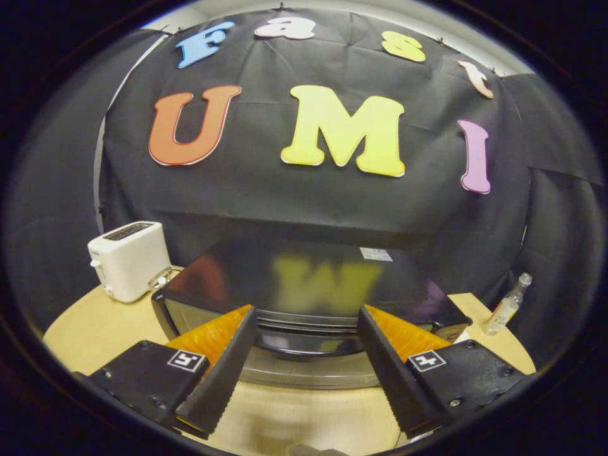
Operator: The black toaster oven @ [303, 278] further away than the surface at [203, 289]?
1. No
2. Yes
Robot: 2
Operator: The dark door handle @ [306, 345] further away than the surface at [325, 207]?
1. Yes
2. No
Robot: 2
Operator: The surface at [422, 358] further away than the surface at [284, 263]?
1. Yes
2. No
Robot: 2
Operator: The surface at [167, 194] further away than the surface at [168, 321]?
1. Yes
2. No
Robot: 1
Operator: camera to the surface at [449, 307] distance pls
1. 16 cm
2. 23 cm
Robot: 1
